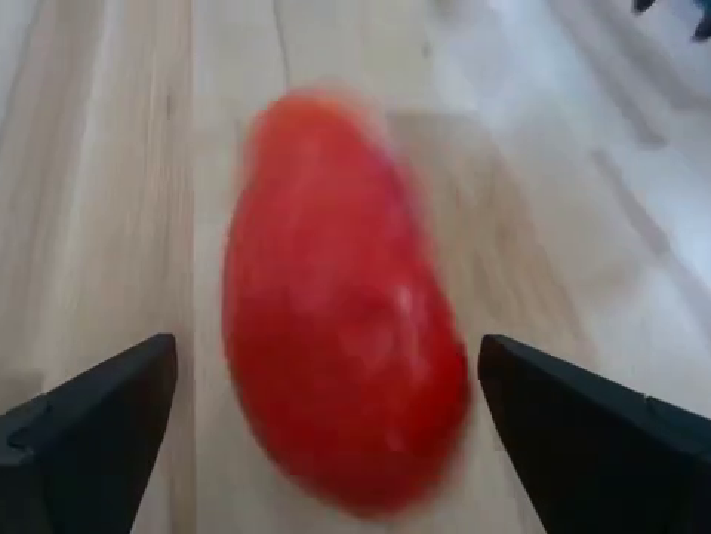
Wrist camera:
in-plane offset from the tool axis to the red-orange fruit @ <342, 297> ... right by 0.1 cm, up by 1.3 cm
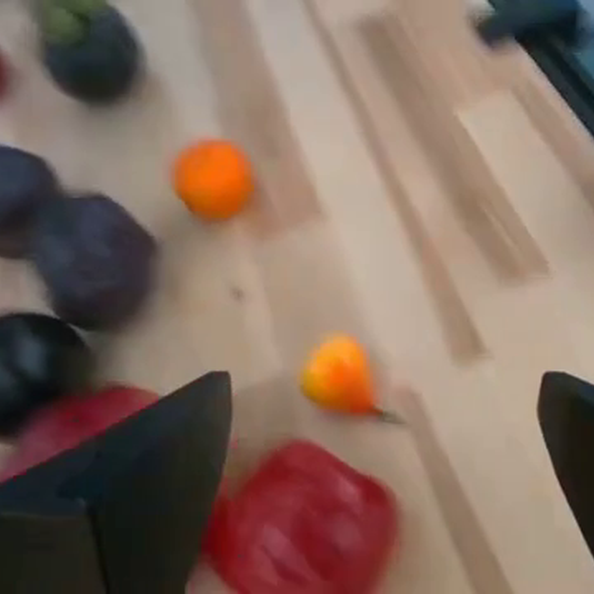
in-plane offset from the tool axis to the smaller red fruit @ <302, 512> ... left by 2.4 cm, down by 6.1 cm
